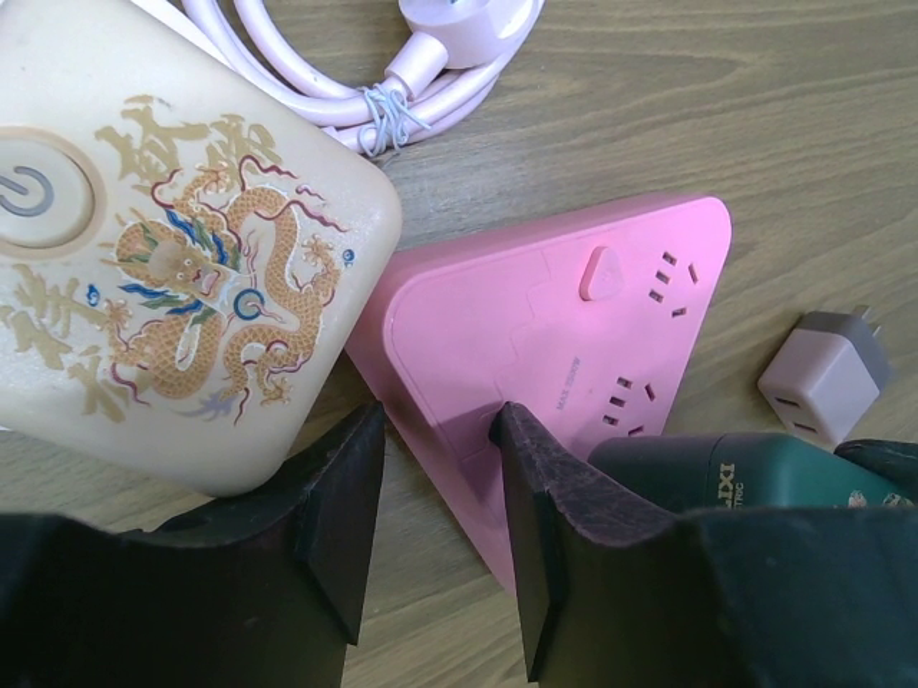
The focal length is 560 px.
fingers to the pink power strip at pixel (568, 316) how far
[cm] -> I estimate 4.4 cm.
